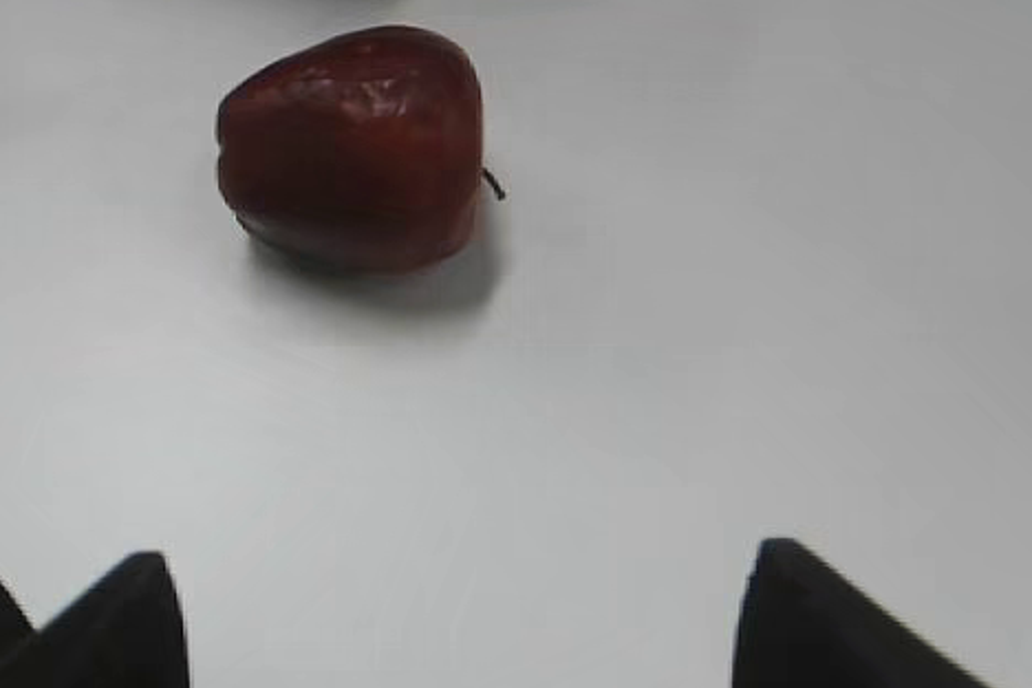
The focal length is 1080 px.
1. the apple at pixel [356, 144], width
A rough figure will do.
It's about 73 mm across.
